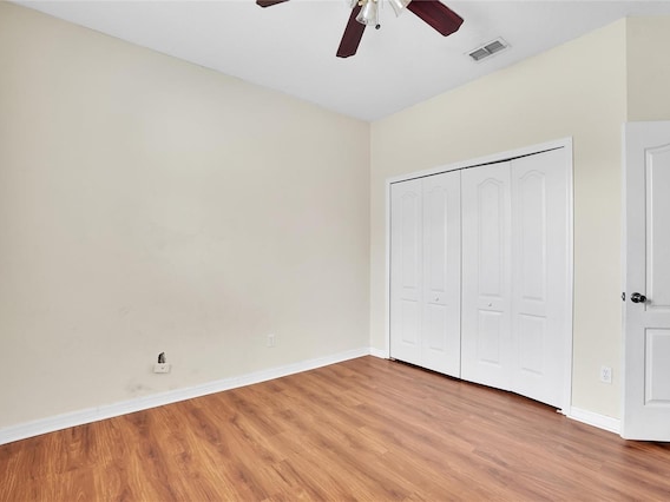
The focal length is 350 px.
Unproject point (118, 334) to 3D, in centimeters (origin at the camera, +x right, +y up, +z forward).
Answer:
(-170, -65, 277)

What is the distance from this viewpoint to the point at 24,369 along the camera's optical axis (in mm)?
2418

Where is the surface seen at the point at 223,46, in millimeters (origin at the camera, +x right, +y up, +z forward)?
(-917, 1683, 2903)

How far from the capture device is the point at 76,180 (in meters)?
2.61

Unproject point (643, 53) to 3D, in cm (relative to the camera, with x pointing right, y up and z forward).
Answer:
(217, 139, 246)

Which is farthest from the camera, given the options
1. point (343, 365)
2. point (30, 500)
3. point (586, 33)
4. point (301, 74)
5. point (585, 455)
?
point (343, 365)

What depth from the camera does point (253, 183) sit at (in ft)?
11.5

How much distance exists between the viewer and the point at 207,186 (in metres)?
3.23

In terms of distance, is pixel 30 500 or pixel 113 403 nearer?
pixel 30 500

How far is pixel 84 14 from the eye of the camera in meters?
2.53

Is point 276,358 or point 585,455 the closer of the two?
point 585,455

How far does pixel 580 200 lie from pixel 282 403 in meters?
2.89

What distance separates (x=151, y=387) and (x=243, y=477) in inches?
54.2

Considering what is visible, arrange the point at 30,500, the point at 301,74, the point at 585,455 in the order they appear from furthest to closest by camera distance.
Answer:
1. the point at 301,74
2. the point at 585,455
3. the point at 30,500

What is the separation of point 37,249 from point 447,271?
3465 mm

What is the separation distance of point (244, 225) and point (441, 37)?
2340 mm

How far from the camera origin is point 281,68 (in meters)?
3.26

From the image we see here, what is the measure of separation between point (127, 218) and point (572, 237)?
3513 mm

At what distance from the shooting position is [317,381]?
3.51 m

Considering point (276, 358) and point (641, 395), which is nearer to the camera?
point (641, 395)

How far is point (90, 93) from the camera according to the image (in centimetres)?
267

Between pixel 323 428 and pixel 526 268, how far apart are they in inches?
84.3

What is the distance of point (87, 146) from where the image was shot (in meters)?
2.66
